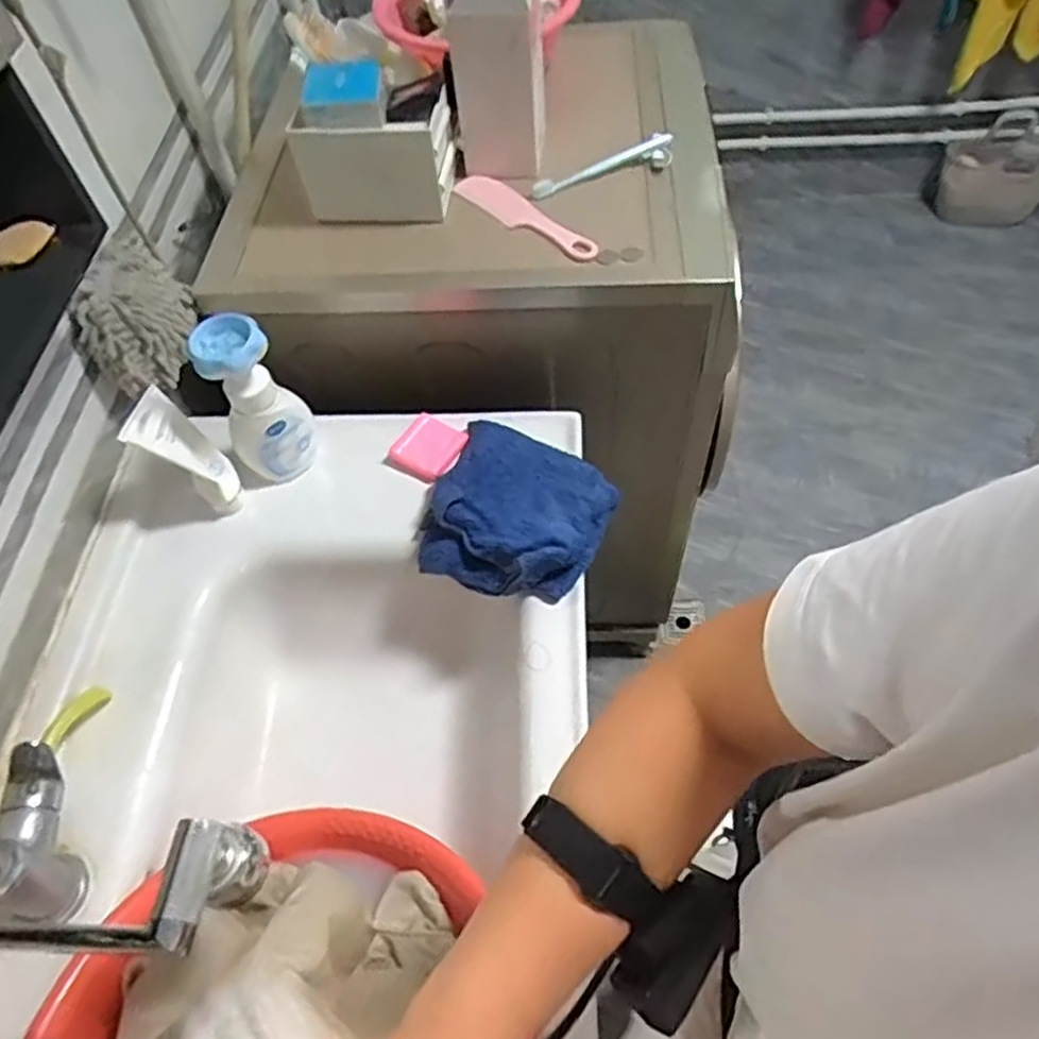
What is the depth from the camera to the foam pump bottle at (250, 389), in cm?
79.3
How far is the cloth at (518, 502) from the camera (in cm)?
78.4
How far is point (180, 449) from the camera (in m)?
0.758
